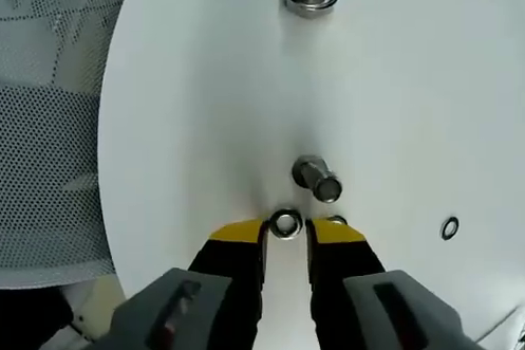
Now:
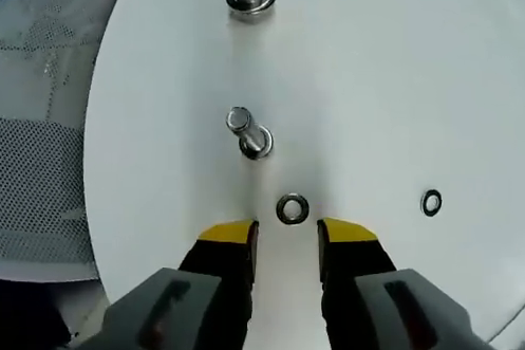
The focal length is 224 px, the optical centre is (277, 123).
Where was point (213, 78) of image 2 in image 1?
[258, 78]
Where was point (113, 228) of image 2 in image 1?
[131, 227]
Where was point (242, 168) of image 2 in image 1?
[284, 183]
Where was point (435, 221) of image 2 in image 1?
[449, 244]
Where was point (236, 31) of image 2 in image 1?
[286, 24]
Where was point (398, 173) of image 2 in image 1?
[427, 200]
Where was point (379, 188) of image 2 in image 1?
[408, 212]
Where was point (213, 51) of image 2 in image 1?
[259, 44]
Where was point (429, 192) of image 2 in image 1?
[450, 219]
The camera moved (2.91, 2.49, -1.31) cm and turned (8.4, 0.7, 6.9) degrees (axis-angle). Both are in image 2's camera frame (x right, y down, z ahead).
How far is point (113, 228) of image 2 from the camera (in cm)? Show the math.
Same point in image 1: (131, 227)
Lens distortion: too large to triangulate
Depth by eye ≈ 12.3 cm
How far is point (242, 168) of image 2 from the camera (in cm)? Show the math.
Same point in image 1: (284, 183)
Lens distortion: small
Without the rotation = (284, 183) rotated by (-8.4, -0.7, -6.9) degrees = (291, 219)
Parallax in y = 219 - 168 = 51 px
Pixels from centre = 219 - 123 = 96 px
Depth = (focal length * move down - pixels from centre * move ahead) / parallax = (224 * 2.49 - 96 * (-1.31)) / 51 = (557.76 - (-125.76)) / 51 = 683.52 / 51 = 13.4 cm
